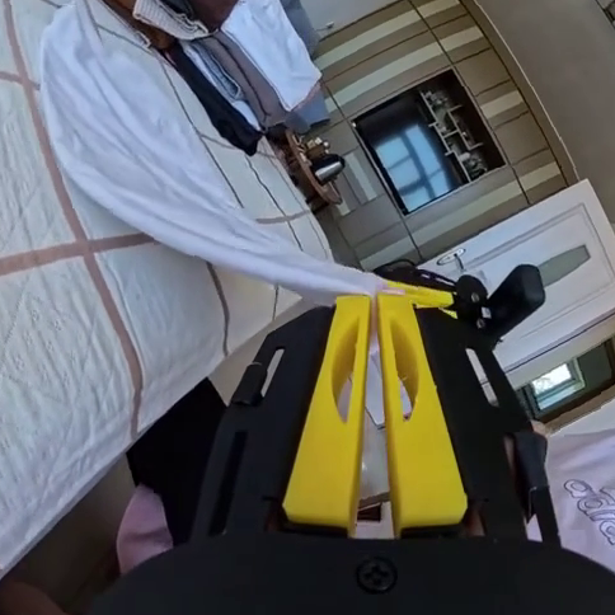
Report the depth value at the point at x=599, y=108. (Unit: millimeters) The camera sees the point at x=599, y=108 at a depth of 2030 mm.
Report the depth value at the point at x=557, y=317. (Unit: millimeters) The camera sees the point at x=557, y=317 at a depth of 2016 mm.
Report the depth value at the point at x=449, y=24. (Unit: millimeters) The camera sees the point at x=449, y=24 at a depth of 2894 mm.
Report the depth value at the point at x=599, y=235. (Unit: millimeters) The camera sees the point at x=599, y=235 at a depth of 1809 mm.
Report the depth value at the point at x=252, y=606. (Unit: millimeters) The camera sees the point at x=252, y=606 at a depth of 44 mm.
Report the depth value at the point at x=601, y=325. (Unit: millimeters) The camera sees the point at x=601, y=325 at a depth of 1931 mm.
